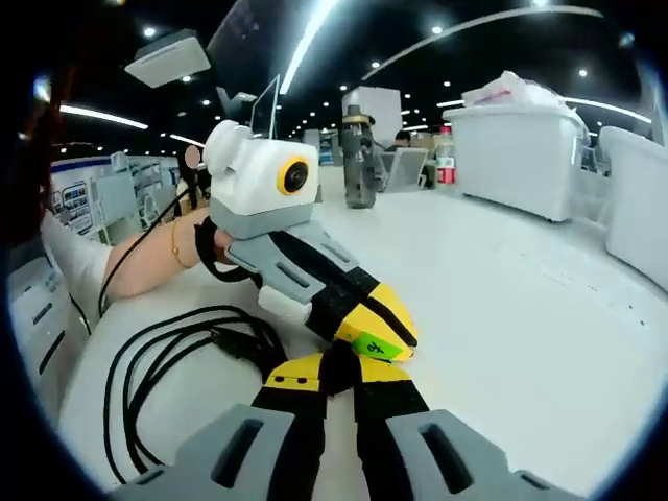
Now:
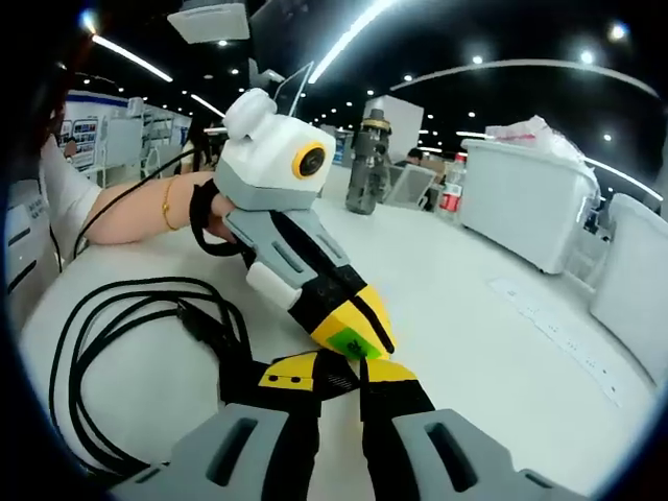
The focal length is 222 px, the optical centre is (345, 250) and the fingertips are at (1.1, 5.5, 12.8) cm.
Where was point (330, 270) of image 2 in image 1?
[339, 277]
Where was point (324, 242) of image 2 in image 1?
[328, 250]
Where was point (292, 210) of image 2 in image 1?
[290, 226]
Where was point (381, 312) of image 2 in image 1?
[398, 308]
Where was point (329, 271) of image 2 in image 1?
[338, 278]
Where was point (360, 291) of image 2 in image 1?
[373, 291]
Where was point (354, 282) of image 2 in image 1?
[365, 283]
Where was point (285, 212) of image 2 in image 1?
[285, 229]
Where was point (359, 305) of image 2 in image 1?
[373, 306]
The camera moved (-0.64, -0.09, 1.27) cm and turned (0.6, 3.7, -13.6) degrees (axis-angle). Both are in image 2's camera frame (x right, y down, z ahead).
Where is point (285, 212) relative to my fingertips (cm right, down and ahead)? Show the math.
Match in image 1: (285, 229)
Lens distortion: small
Without the rotation = (285, 229) rotated by (-0.6, -3.7, 13.6) degrees = (276, 215)
Disparity in x = 276 − 285 = -9 px, too small to triangulate
Depth ≈ 16.1 cm
Right of the camera ≈ -4.6 cm
Down from the camera ≈ -2.9 cm
From the fingertips = (right, down, depth) − fingertips = (-4.6, -2.9, 16.1) − (1.1, 5.5, 12.8) = (-5.7, -8.4, 3.3) cm
Between the fingers? no
